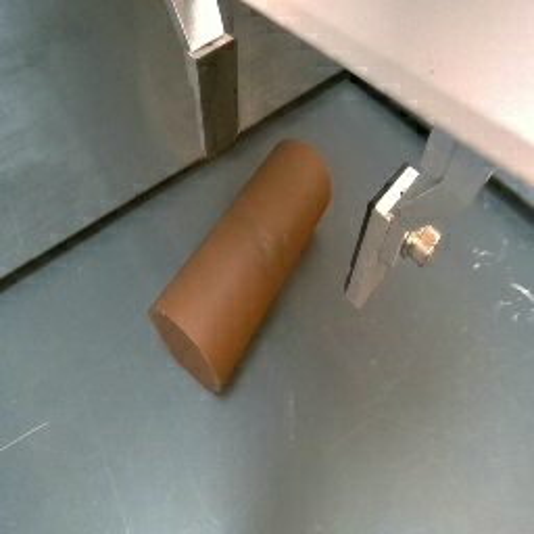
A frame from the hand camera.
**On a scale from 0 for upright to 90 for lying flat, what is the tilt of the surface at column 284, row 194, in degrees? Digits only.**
74

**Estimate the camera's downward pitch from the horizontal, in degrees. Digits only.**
53

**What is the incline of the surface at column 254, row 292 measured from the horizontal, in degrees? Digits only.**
56

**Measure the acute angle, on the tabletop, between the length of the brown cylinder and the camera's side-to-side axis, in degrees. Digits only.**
55

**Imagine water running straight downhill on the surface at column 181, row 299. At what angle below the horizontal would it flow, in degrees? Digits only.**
8

